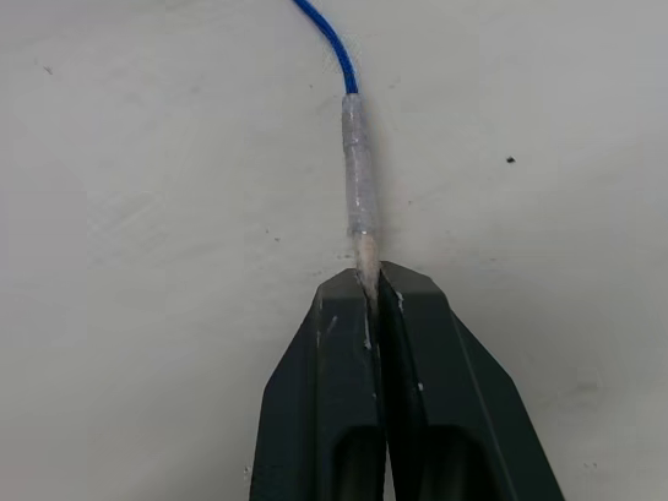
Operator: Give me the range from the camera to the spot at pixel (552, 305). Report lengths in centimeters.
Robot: 10.2 centimeters
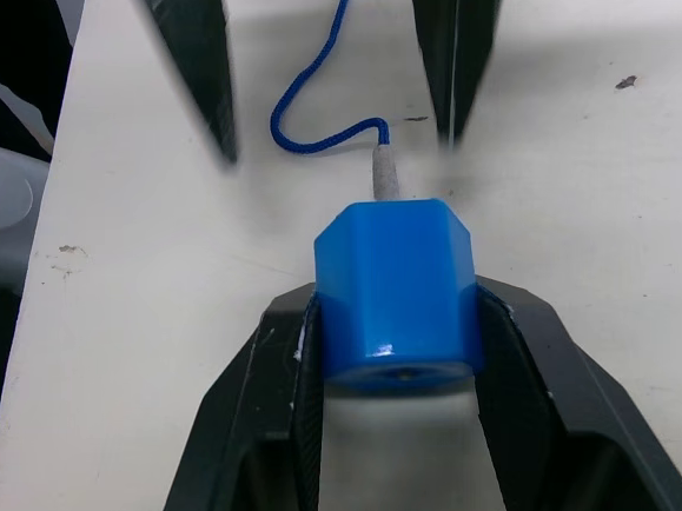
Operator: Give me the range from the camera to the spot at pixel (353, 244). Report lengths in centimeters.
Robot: 7.9 centimeters
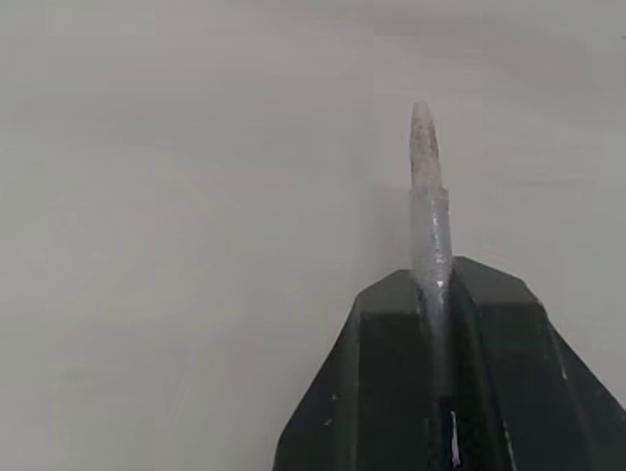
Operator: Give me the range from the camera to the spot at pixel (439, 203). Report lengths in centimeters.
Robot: 10.4 centimeters
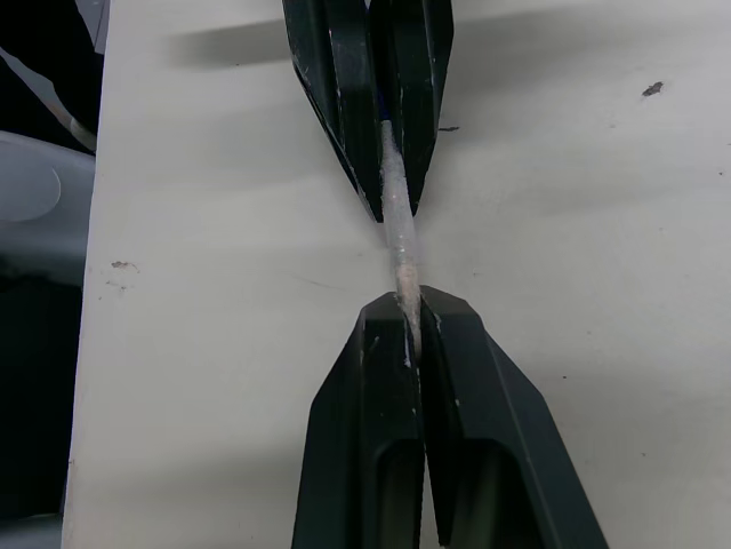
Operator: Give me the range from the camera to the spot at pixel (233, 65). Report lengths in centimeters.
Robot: 13.5 centimeters
